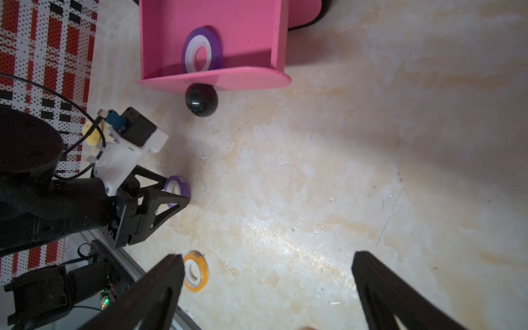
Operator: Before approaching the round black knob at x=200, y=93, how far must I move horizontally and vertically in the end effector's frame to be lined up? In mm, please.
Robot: left 61 mm; up 65 mm
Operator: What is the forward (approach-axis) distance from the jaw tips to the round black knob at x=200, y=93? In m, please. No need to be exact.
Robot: 0.12 m
